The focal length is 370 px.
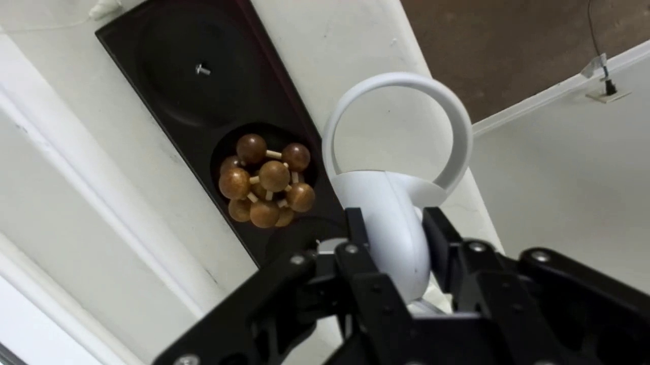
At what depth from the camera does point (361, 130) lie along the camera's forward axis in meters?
0.305

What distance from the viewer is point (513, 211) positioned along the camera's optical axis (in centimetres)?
103.1

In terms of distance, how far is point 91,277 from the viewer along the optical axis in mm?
273

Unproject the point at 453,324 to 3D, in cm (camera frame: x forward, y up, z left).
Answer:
(9.4, -3.5, -3.2)

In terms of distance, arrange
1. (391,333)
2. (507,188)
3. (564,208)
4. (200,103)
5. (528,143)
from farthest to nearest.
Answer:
(528,143), (507,188), (564,208), (200,103), (391,333)

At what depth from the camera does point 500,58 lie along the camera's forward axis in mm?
1380

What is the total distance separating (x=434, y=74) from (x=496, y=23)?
264 millimetres

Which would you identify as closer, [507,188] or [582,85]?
[507,188]

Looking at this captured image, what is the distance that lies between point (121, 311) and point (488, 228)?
318 mm

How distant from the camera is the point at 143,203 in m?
0.321

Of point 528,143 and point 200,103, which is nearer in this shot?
point 200,103

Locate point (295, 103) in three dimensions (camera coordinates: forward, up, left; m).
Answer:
(0.288, 0.064, 0.025)

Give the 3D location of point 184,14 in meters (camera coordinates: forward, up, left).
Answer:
(0.266, 0.122, 0.103)

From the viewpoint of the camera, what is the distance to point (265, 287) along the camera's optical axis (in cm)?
10.6

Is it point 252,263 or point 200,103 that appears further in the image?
point 252,263

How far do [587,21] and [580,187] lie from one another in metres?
0.716

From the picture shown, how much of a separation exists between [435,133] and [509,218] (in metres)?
0.834

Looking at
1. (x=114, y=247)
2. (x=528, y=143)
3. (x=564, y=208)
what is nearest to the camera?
(x=114, y=247)

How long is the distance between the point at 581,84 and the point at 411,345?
1554mm

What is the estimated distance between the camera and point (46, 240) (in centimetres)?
25.9

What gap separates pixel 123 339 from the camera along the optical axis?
301 millimetres

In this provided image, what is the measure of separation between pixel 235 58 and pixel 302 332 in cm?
21.9

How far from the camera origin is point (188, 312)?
11.15 inches
